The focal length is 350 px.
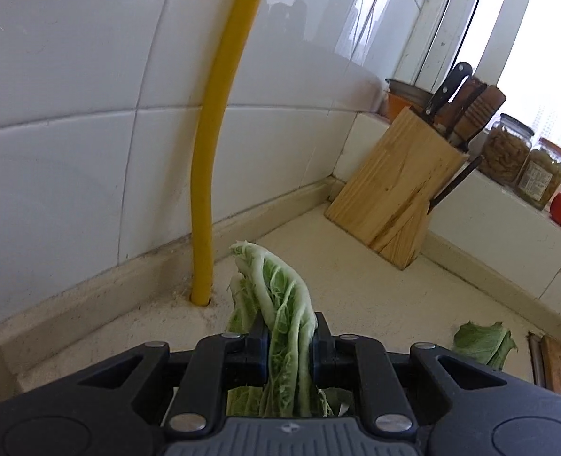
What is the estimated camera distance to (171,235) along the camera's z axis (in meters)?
0.31

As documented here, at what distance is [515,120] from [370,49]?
27.9 centimetres

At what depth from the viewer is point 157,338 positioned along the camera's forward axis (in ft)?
0.88

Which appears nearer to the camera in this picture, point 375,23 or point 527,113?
point 375,23

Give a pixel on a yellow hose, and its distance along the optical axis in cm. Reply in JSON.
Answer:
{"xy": [216, 118], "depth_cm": 25.5}

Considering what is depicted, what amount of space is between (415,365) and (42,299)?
24.0cm

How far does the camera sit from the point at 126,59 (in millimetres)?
177

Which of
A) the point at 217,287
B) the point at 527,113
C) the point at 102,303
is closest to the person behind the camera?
the point at 102,303

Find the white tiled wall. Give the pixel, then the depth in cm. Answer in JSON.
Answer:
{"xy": [52, 76], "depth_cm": 14.1}

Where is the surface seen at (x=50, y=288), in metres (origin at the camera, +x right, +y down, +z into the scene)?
(-0.165, 0.042, 0.208)

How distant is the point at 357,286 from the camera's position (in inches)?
17.02

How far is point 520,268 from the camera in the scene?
1.648 ft

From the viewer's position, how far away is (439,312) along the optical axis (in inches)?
17.23

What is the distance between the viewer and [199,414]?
0.06 m

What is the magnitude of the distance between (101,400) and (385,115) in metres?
0.69

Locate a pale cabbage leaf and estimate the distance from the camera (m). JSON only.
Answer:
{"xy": [282, 311], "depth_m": 0.129}

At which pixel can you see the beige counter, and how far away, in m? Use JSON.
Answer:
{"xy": [362, 283], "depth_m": 0.442}

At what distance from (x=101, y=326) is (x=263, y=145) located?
9.63 inches

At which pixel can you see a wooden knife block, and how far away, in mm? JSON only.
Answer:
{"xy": [404, 184], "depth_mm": 474}

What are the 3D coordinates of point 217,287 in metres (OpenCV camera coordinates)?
(-0.064, 0.060, 0.347)

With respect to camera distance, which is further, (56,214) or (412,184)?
(412,184)

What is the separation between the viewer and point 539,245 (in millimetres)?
478
